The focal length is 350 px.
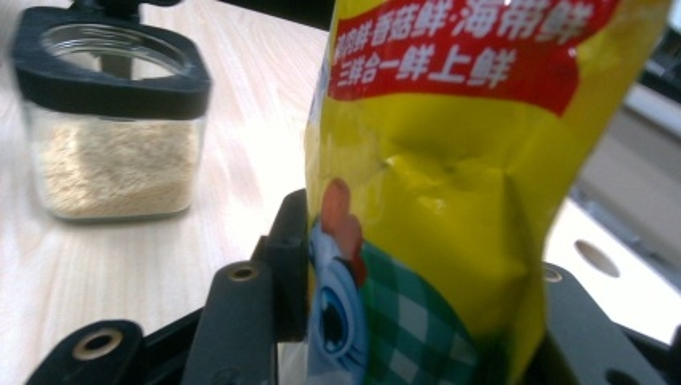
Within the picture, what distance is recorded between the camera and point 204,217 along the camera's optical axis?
213 millimetres

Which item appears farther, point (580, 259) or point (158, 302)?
point (580, 259)

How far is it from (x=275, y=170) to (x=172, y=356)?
0.215 metres

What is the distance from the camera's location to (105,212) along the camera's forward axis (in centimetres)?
17.7

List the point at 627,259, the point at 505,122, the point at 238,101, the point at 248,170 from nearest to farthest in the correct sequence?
1. the point at 505,122
2. the point at 248,170
3. the point at 238,101
4. the point at 627,259

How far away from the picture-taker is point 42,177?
0.164 meters

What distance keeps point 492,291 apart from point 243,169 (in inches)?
9.20

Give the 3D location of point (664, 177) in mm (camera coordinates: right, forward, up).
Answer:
(953, 1020, 44)

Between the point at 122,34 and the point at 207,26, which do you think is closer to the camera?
the point at 122,34

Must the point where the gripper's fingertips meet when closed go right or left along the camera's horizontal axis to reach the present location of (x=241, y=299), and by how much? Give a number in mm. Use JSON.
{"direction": "left", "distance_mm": 27}

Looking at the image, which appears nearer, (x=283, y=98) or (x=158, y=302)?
(x=158, y=302)

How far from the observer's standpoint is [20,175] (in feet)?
0.618

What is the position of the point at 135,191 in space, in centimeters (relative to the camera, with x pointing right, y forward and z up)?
(-10.5, 17.8, 0.0)

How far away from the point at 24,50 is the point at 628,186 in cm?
138.8

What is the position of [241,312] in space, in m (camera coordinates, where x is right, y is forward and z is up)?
(-0.018, 0.062, -0.021)

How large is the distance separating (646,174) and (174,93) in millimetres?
1344

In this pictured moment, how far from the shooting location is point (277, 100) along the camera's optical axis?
36.5cm

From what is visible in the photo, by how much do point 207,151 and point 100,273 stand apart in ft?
0.396

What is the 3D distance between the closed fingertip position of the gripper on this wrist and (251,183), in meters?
0.158

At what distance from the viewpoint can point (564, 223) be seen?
1.318ft

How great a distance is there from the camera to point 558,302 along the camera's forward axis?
0.065 m

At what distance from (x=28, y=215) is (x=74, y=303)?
0.059 metres

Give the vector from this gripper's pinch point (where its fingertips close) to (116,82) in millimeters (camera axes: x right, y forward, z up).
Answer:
(-97, 25, 50)

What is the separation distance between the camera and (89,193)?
0.560 ft

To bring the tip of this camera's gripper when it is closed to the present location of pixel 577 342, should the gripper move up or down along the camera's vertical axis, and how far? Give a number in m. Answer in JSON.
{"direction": "down", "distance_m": 0.017}

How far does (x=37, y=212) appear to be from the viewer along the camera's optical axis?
176 millimetres

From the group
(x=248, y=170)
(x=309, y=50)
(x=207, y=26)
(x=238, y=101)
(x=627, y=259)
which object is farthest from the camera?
(x=309, y=50)
